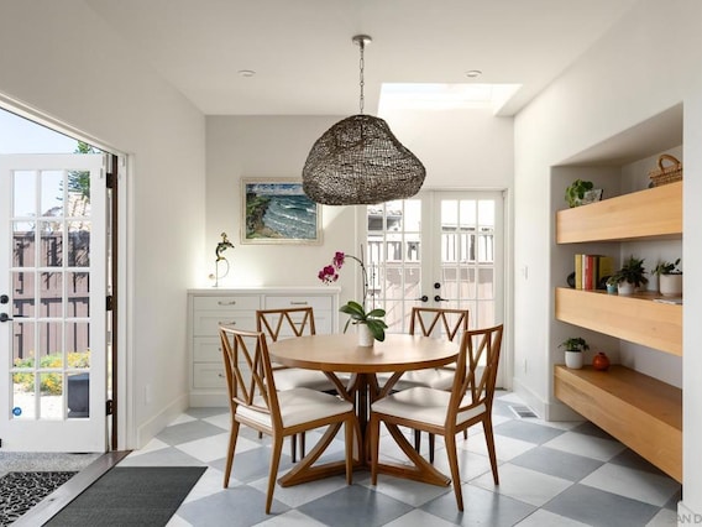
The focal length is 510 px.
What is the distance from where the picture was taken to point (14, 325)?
130 inches

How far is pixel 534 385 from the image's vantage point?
433 cm

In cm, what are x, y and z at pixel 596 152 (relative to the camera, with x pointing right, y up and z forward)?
(167, 75, 344)

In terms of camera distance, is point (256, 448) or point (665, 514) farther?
point (256, 448)

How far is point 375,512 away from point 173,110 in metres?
3.30

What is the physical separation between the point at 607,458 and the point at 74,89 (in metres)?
3.79

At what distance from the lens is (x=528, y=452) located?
3.35 metres

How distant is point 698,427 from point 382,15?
8.54ft

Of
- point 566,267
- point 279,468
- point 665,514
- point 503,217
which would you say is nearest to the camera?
point 665,514

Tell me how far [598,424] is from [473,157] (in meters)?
2.67

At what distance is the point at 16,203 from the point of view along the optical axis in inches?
131

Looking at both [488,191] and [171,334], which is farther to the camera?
[488,191]

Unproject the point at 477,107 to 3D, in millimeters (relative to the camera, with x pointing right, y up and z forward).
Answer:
(1216, 1500, 4879)

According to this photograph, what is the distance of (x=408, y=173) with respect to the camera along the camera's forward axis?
2928 millimetres

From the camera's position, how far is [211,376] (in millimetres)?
4515

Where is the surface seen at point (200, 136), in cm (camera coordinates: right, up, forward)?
(-140, 118, 481)

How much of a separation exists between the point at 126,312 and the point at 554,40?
3.24 m

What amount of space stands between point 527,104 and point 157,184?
10.4 feet

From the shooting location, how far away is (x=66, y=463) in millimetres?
3209

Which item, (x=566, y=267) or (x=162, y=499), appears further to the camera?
(x=566, y=267)

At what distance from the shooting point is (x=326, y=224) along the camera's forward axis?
193 inches

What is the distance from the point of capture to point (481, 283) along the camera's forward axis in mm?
5026

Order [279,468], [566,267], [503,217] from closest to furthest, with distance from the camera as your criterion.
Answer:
1. [279,468]
2. [566,267]
3. [503,217]
